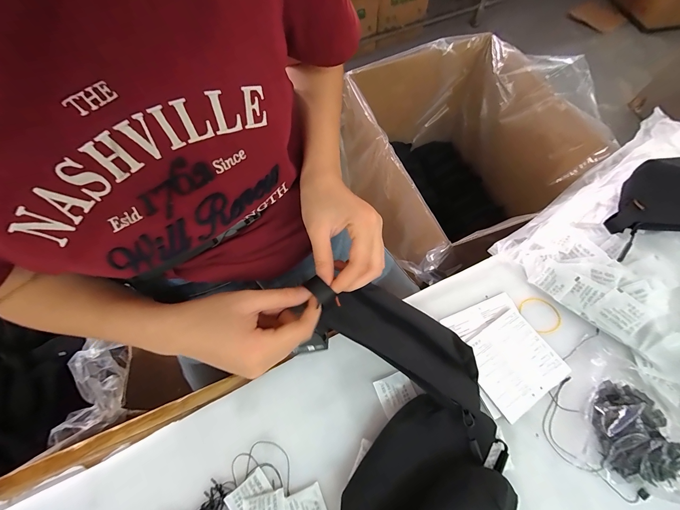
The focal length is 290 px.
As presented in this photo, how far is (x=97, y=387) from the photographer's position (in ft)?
1.699

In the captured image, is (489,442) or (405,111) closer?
(489,442)

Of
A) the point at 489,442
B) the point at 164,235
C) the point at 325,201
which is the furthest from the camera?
the point at 489,442

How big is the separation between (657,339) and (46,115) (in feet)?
1.847

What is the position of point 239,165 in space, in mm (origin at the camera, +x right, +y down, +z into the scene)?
(-79, -70, 228)

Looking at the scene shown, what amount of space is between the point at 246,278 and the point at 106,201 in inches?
5.54

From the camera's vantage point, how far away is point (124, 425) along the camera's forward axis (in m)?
0.338

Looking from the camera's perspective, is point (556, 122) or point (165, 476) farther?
point (556, 122)

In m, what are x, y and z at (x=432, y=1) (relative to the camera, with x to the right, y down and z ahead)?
(0.615, -1.686, 1.937)

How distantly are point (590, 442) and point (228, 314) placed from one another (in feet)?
1.321

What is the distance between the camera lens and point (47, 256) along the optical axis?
0.214 m

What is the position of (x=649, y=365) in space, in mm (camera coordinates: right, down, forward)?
(360, 128, 339)

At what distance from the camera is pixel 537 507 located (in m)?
0.301

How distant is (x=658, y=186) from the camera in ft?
1.111

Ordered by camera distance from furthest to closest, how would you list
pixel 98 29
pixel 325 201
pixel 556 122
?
pixel 556 122 → pixel 325 201 → pixel 98 29

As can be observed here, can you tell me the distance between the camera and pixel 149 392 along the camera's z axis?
64.1 centimetres

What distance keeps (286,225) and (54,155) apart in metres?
0.179

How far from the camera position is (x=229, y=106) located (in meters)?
0.202

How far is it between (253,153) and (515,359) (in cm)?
36.7

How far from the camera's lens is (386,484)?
277mm

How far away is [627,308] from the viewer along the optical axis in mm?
330

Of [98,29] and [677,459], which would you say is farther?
[677,459]

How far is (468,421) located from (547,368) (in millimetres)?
136
